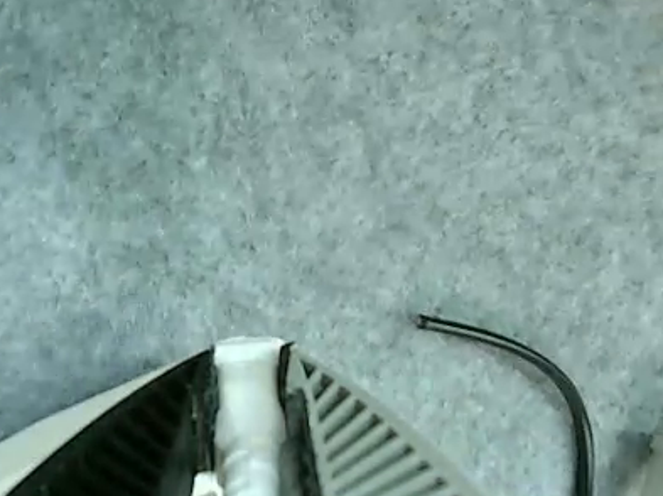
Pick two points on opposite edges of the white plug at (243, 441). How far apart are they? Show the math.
Physical span ≈ 1.1 cm
Edge pixels: (215, 441), (284, 441)
Span in pixels = 284 - 215 = 69 px
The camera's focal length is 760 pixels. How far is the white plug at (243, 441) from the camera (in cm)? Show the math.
Depth = focal length · physical span / span in pixels = 760 · 1.1 / 69 = 12.1 cm
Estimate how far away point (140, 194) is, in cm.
16.2
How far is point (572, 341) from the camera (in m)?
0.218
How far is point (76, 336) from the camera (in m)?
0.162
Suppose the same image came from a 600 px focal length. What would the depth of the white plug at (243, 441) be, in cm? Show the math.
Depth = focal length · physical span / span in pixels = 600 · 1.1 / 69 = 9.6 cm
